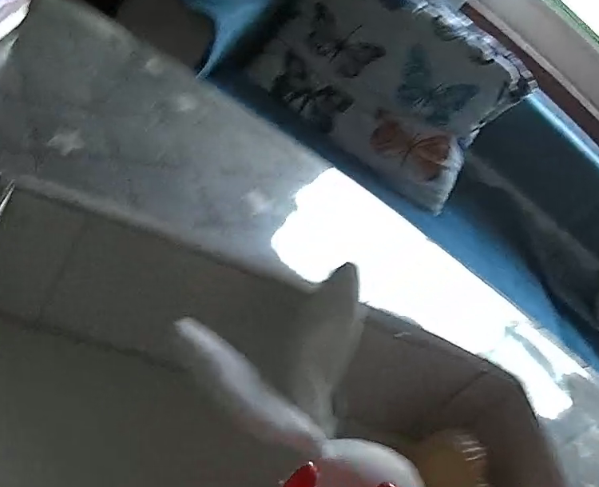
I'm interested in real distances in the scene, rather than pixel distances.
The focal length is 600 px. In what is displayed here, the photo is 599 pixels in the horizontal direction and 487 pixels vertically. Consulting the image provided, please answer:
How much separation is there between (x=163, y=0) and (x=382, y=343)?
99.4cm

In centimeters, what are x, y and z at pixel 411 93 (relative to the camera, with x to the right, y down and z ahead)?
(27.3, -38.7, 146.4)

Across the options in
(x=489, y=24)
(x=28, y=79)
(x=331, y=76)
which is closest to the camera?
(x=28, y=79)

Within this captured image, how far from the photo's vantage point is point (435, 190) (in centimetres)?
147.4

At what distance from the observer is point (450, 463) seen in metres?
0.265

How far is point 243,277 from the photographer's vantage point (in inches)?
9.03

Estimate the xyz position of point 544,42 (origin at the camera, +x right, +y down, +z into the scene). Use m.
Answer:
(0.950, -0.857, 2.178)

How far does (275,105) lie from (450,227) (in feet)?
1.742

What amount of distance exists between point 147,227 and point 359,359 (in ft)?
0.386

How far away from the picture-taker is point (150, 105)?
0.425 meters

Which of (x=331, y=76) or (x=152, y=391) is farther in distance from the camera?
(x=331, y=76)

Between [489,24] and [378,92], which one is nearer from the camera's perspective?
[378,92]

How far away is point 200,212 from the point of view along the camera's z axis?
0.366 metres

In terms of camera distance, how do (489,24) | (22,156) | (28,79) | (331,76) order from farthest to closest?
(489,24), (331,76), (28,79), (22,156)

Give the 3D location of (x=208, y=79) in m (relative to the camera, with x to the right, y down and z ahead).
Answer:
(-0.201, -0.364, 1.265)

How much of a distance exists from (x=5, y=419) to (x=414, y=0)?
1491 millimetres

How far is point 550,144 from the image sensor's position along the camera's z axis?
1.701m

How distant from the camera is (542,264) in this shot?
5.592 feet

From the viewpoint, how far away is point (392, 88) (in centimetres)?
146.0

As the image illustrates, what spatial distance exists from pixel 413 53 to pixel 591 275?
947 mm

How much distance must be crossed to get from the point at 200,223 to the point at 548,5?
226.8cm

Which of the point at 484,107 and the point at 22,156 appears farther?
the point at 484,107

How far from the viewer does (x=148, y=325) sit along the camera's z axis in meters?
0.238
